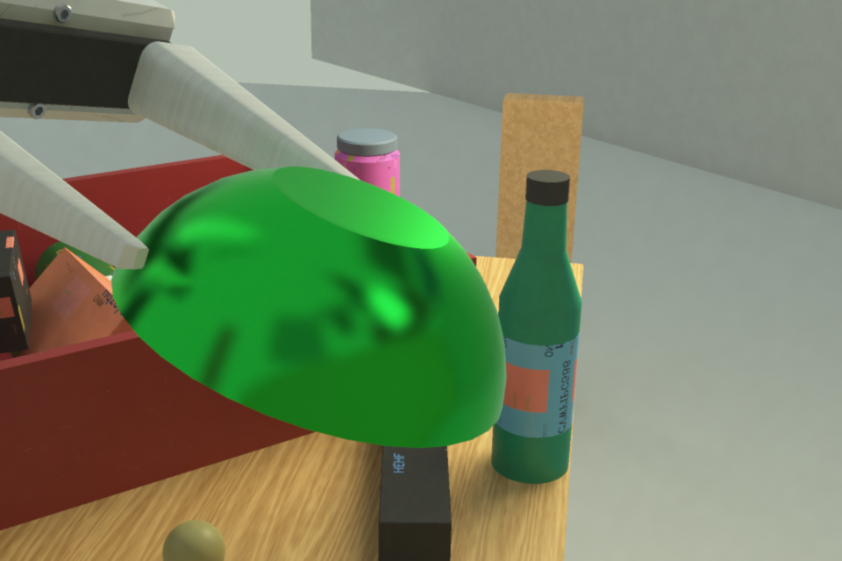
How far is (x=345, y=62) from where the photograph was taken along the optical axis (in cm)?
592.7

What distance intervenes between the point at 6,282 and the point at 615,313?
2241mm

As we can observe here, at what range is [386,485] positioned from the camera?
721mm

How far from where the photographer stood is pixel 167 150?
4.312 meters

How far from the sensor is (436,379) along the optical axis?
191mm

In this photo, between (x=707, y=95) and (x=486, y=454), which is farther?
(x=707, y=95)

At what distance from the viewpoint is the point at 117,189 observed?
110.7cm

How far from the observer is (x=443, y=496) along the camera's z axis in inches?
27.92

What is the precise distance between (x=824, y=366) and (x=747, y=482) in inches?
24.34

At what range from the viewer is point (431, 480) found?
72.6 cm

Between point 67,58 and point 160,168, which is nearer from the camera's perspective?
point 67,58

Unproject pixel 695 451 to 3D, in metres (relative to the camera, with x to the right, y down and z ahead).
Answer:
(0.577, 0.360, 2.230)

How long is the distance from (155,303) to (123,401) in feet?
1.941

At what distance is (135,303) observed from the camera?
0.193 meters

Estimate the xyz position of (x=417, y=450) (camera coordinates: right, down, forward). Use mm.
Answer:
(-2, 122, 762)

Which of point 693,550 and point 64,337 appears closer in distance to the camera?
point 64,337

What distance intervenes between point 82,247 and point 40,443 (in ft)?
1.938
